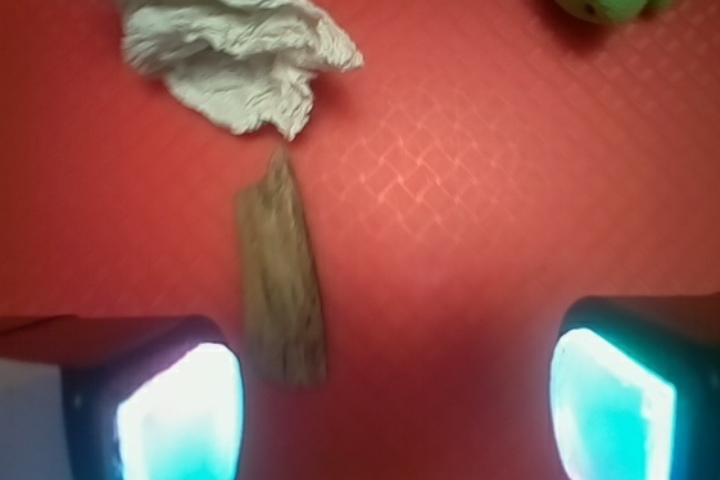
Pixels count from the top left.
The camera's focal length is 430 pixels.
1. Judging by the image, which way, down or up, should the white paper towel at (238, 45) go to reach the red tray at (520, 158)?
down
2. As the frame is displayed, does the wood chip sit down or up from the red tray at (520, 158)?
down
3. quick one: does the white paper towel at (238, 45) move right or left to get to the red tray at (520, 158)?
right
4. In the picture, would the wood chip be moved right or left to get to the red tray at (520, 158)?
right
